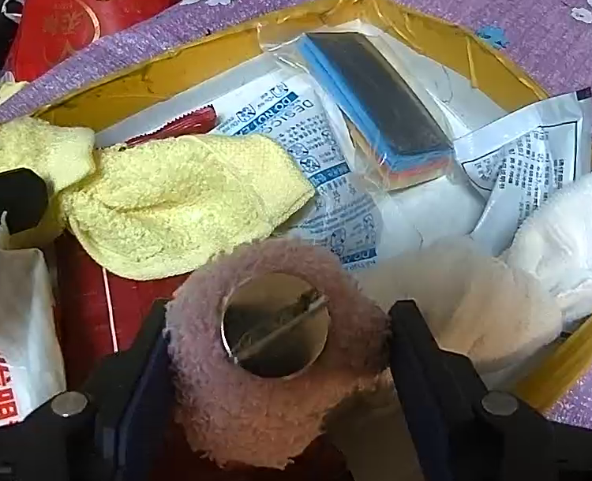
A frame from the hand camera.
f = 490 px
Distance from the pink fuzzy roll at (257, 408) to the gold-rimmed box at (369, 1)? Tell me briefly.

~195 millimeters

Tell me which of the point at (0, 338) and the blue-edged sponge pack at (372, 100) sits nearer to the lens. Answer in a sentence.

It's the point at (0, 338).

camera to the gold-rimmed box at (369, 1) distance pls
Tell me briefly.

Roughly 215 millimeters from the viewpoint.

Determine whether the point at (360, 464) or the pink fuzzy roll at (257, 408) is closer to the camera. Tell me briefly.

Going with the pink fuzzy roll at (257, 408).

Depth to the point at (142, 292), please. Tell me briefly.

Maybe 151 millimeters.

The point at (117, 446) or the point at (128, 124): which one is nearer the camera? Answer in a sentence.

The nearer one is the point at (117, 446).

Which is nearer in depth, the point at (402, 326) or the point at (8, 471)? Answer in a sentence.

The point at (8, 471) is in front.

